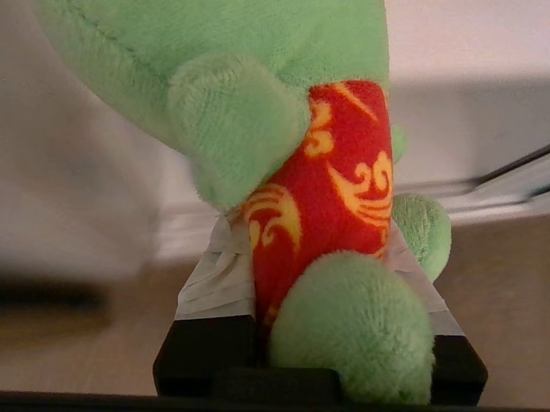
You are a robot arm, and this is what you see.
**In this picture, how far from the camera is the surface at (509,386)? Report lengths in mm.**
Approximately 910 mm

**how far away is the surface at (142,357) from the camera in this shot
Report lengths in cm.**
Approximately 80.2 cm

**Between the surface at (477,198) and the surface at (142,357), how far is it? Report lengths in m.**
Approximately 0.889 m

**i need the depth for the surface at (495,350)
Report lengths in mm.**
Approximately 931 mm

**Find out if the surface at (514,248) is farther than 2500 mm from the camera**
No

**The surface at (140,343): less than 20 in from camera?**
No

